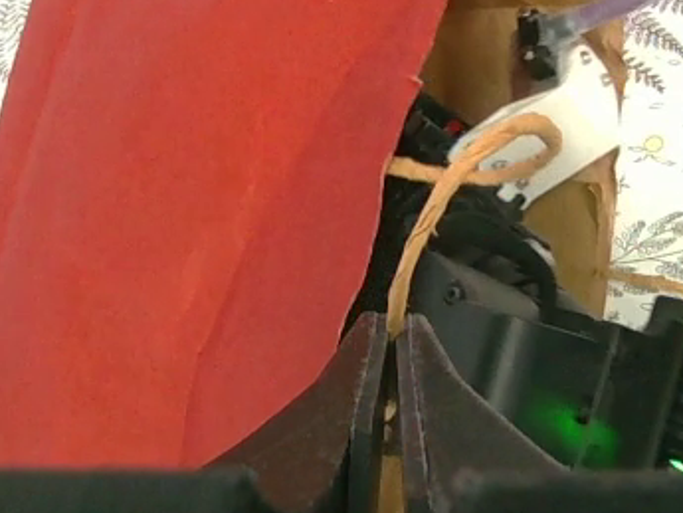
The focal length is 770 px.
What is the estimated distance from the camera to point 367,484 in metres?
0.075

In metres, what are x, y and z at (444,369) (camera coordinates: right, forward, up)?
(0.015, 0.112, -0.016)

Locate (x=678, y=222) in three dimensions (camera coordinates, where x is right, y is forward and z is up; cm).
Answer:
(15.4, 33.9, 1.5)

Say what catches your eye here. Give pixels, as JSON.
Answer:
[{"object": "cord handle", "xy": [464, 171]}]

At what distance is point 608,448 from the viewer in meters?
0.200

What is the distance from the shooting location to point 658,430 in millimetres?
200

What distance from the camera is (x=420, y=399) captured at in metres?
0.101

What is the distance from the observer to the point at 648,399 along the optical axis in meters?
0.202

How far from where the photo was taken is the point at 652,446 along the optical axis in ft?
0.655

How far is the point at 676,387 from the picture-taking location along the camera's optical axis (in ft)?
0.675

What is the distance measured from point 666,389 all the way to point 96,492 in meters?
0.193

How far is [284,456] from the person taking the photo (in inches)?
3.27
